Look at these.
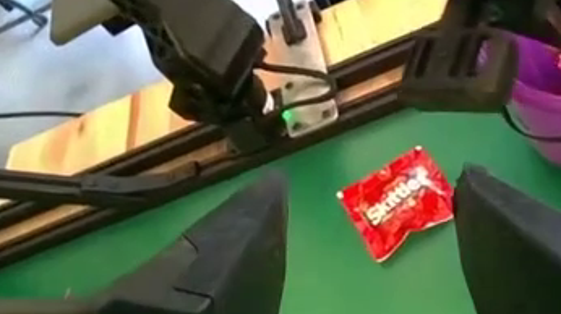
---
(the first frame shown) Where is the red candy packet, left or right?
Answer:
right
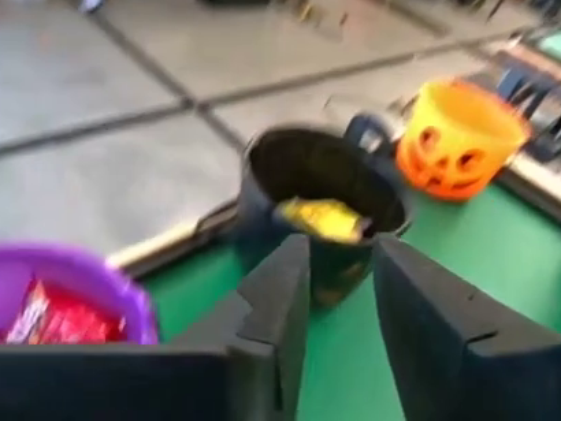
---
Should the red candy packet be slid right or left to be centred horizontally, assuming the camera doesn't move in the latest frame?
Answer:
right
